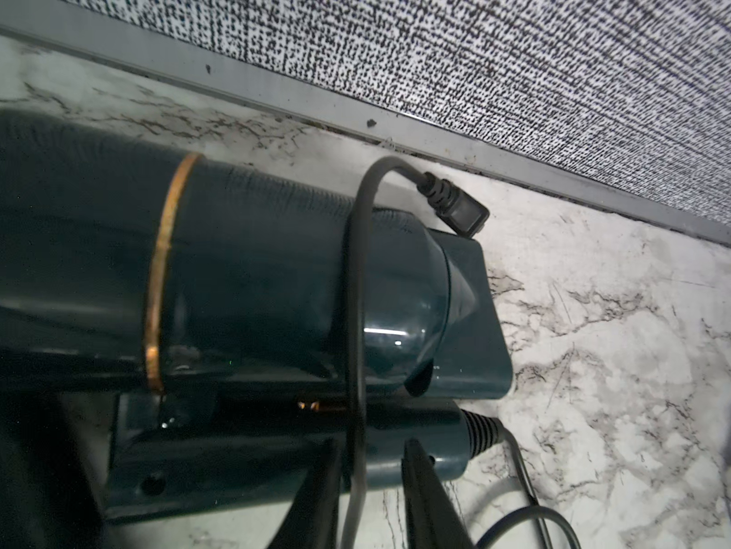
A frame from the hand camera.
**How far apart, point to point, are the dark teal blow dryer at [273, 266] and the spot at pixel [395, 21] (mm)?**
143 mm

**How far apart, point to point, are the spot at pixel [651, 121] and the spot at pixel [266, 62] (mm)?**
253 mm

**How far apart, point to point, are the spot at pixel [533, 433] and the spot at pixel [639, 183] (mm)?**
234 mm

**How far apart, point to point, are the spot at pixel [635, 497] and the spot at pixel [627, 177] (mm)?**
226 mm

